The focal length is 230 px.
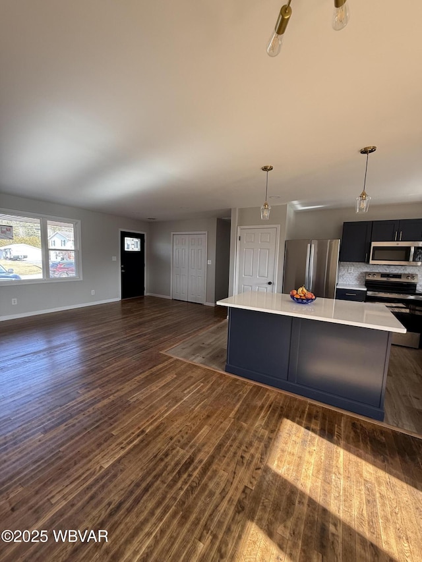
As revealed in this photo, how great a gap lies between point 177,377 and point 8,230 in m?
4.69

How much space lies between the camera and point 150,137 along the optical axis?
2158 mm

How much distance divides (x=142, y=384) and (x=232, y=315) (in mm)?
1259

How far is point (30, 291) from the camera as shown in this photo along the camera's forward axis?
498 centimetres

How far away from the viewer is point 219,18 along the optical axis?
42.3 inches

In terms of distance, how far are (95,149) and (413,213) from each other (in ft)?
17.9

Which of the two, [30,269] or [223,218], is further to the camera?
[223,218]

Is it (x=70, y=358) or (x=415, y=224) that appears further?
(x=415, y=224)

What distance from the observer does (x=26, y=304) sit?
4957 mm

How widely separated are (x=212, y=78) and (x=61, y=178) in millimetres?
3007

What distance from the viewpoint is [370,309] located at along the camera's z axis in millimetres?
2467

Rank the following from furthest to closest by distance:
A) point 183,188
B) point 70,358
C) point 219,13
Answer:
point 183,188, point 70,358, point 219,13

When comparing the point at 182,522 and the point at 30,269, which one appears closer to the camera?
the point at 182,522

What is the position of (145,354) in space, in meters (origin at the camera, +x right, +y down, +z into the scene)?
(-0.93, 1.03, 3.26)

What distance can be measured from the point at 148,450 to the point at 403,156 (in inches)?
142

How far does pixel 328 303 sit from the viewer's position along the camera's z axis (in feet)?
8.82

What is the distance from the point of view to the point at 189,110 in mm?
1759

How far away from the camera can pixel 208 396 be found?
7.65 ft

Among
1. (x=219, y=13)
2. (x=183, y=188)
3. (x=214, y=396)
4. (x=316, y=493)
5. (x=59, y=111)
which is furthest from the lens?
(x=183, y=188)

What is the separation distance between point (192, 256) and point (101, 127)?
4838 mm

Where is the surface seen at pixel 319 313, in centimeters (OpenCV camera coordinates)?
(105, 31, 223)

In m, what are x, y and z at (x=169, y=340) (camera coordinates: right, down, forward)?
(-0.69, 0.98, 3.82)

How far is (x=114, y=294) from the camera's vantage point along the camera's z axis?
6750mm
